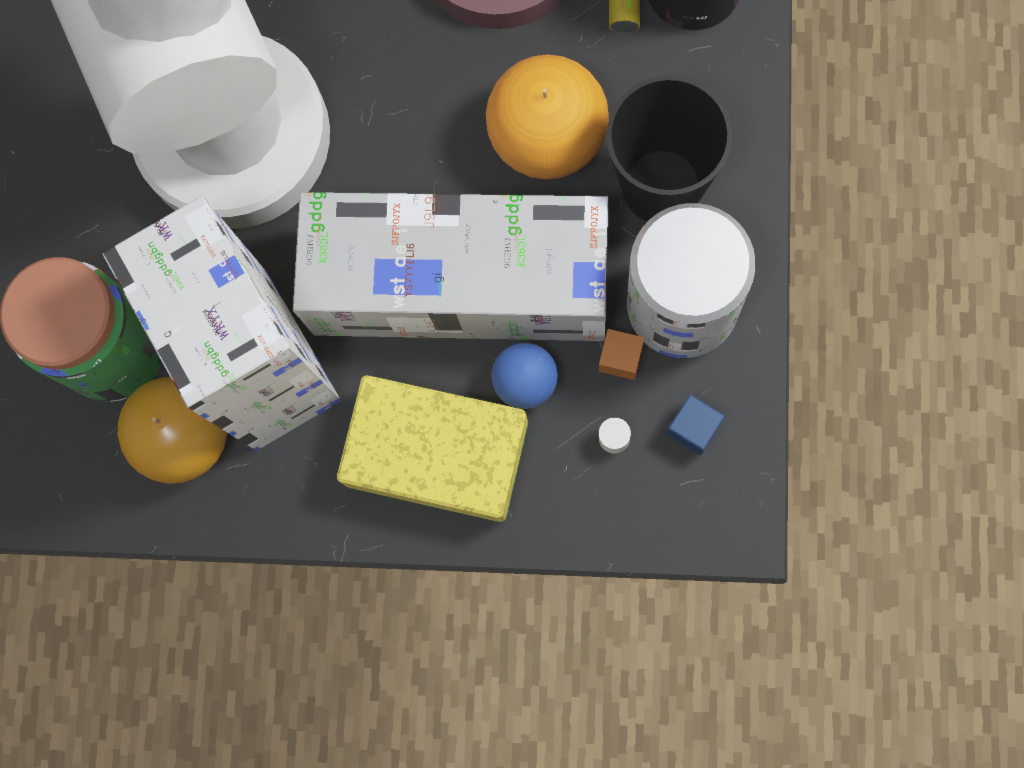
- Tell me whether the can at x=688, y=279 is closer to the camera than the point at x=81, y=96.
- yes
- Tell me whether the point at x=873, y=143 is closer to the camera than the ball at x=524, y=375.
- no
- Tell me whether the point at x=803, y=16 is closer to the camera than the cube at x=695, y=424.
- no
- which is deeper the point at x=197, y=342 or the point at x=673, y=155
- the point at x=673, y=155
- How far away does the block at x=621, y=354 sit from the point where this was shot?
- 967 millimeters
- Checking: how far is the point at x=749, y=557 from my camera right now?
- 962 millimeters
